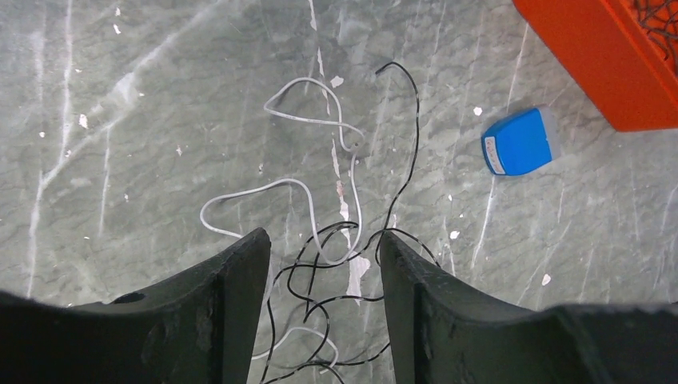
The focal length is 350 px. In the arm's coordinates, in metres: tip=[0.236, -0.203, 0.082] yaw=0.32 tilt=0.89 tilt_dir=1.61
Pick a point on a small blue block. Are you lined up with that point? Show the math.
Small blue block: at (521, 146)
Spot straight below the gripper: (289, 215)
Offset right in the image: about 0.165 m
Offset up in the image: about 0.049 m
Image right, in the arm's axes = (cos(yaw), sin(yaw)) = (cos(0.32), sin(0.32)) = (0.949, 0.315)
Image up, in the arm's axes = (-sin(yaw), cos(yaw)) = (-0.315, 0.949)
Move = offset right * image right + offset up * image up = 0.165 * (0.949, 0.315) + 0.049 * (-0.315, 0.949) = (0.141, 0.098) m
New position = tip + move = (0.236, -0.203) + (0.141, 0.098) = (0.377, -0.105) m
Distance to move = sqrt(0.141^2 + 0.098^2) = 0.172 m
Lined up (within 0.02 m)? 0.172 >= 0.02, so no
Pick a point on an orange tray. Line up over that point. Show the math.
Orange tray: at (620, 67)
Spot straight below the gripper: (289, 215)
Offset right in the image: about 0.236 m
Offset up in the image: about 0.107 m
Image right, in the arm's axes = (cos(yaw), sin(yaw)) = (cos(0.32), sin(0.32)) = (0.949, 0.315)
Image up, in the arm's axes = (-sin(yaw), cos(yaw)) = (-0.315, 0.949)
Move = offset right * image right + offset up * image up = 0.236 * (0.949, 0.315) + 0.107 * (-0.315, 0.949) = (0.190, 0.176) m
New position = tip + move = (0.236, -0.203) + (0.190, 0.176) = (0.426, -0.027) m
Distance to move = sqrt(0.190^2 + 0.176^2) = 0.259 m
Lined up before the move (within 0.02 m)? 0.259 >= 0.02, so no
